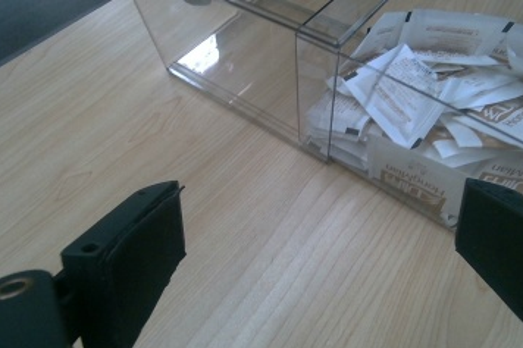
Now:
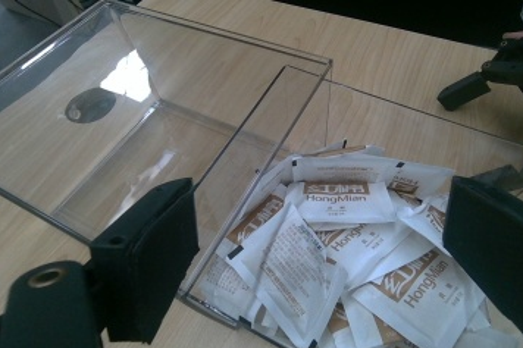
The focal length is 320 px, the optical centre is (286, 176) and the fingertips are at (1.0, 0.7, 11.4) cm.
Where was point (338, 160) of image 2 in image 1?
[450, 17]
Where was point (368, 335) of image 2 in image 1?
[469, 139]
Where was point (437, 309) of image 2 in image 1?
out of view
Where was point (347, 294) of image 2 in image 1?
[448, 117]
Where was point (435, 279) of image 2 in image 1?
out of view
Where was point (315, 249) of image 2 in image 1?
[426, 75]
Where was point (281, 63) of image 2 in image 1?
out of view
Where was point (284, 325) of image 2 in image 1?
[389, 131]
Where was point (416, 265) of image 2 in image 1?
[514, 104]
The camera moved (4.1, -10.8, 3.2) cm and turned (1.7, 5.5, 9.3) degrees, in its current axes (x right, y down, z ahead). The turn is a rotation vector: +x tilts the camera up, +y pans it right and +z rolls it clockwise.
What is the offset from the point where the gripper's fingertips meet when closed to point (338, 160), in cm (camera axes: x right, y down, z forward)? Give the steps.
In image 1: (450, 17)
Lens distortion: small
Corrected for the turn = (450, 17) rotated by (-1.7, -5.5, -9.3) degrees = (386, 14)
Shift in y = 14 - 160 = -146 px
Pixels from centre = 14 - 176 = -162 px
Depth = (focal length · move down - pixels from centre · move ahead) / shift = (320 · (-10.8) - (-162) · 3.2) / (-146) = (-3456 - (-518.4)) / (-146) = -2937.6 / (-146) = 20.1 cm
Right of the camera = (x - centre x) · depth / focal length = (338 - 286) · 20.1 / 320 = 3.3 cm
Down from the camera = (y - centre y) · depth / focal length = (160 - 176) · 20.1 / 320 = -1.0 cm
From the fingertips = (right, down, depth) - fingertips = (3.3, -1.0, 20.1) - (1.0, 0.7, 11.4) = (2.3, -1.7, 8.7) cm
Between the fingers? no
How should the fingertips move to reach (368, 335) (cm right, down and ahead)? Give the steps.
In image 1: (469, 139)
Lens distortion: small
Corrected for the turn = (469, 139) rotated by (-1.7, -5.5, -9.3) degrees = (423, 125)
Shift in y = 125 - 335 = -210 px
Pixels from centre = 125 - 176 = -51 px
Depth = (focal length · move down - pixels from centre · move ahead) / shift = (320 · (-10.8) - (-51) · 3.2) / (-210) = (-3456 - (-163.2)) / (-210) = -3292.8 / (-210) = 15.7 cm
Right of the camera = (x - centre x) · depth / focal length = (368 - 286) · 15.7 / 320 = 4.0 cm
Down from the camera = (y - centre y) · depth / focal length = (335 - 176) · 15.7 / 320 = 7.8 cm
From the fingertips = (right, down, depth) - fingertips = (4.0, 7.8, 15.7) - (1.0, 0.7, 11.4) = (3.0, 7.1, 4.3) cm
Between the fingers? no
